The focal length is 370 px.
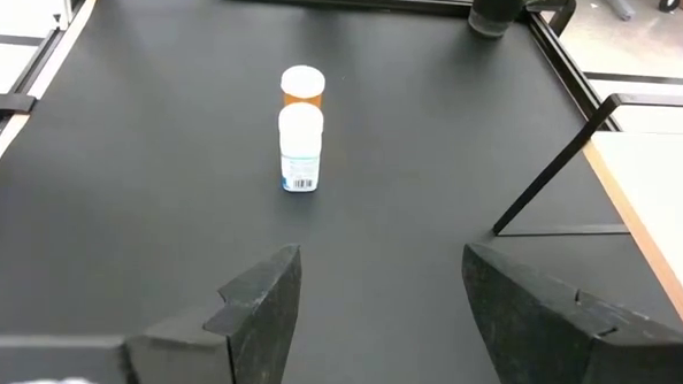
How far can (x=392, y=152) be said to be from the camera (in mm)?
441

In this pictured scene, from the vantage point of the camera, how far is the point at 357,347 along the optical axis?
12.16 inches

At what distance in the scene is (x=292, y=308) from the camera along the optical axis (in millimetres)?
92

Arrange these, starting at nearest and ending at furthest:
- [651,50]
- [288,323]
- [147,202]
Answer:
[288,323], [147,202], [651,50]

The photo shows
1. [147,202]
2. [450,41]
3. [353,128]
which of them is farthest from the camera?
[450,41]

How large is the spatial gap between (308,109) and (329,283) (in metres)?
0.160

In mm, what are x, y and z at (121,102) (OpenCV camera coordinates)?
(-261, -106, 441)

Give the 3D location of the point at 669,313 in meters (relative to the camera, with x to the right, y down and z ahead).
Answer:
(0.323, 0.119, 0.358)

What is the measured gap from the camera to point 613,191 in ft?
0.815

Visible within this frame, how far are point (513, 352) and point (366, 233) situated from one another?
0.295 metres

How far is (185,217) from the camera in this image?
1.186 feet

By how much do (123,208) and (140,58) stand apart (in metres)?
0.239

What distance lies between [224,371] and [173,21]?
607 millimetres

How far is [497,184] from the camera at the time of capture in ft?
1.409

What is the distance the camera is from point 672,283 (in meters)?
0.210

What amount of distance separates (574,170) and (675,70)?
2621 millimetres

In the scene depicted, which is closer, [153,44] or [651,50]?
[153,44]

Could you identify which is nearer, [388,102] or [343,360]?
[343,360]

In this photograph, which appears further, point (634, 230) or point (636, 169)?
point (636, 169)

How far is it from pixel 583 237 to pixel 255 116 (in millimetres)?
396

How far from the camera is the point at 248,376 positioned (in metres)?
0.065

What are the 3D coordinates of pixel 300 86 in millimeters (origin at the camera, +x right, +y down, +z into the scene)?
(-43, -110, 391)

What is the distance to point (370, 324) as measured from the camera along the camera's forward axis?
0.321 meters
